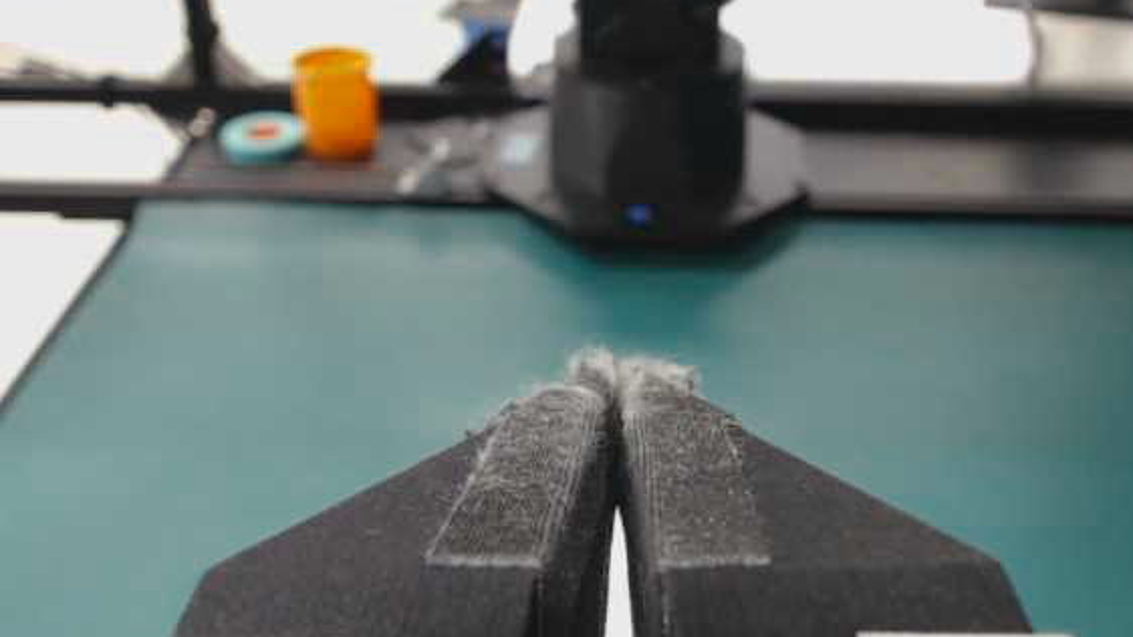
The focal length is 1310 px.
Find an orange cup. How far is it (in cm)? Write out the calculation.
Pixel: (333, 95)
Edge pixels: (335, 47), (335, 158)
Size in pixels = 158 − 47 = 111 px
Actual size ≈ 7.9 cm
Distance from the camera = focal length × actual size / size in pixels = 1310 × 7.9 / 111 = 93.2 cm
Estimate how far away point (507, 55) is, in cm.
101.4
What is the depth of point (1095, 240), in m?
0.818
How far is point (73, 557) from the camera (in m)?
0.546
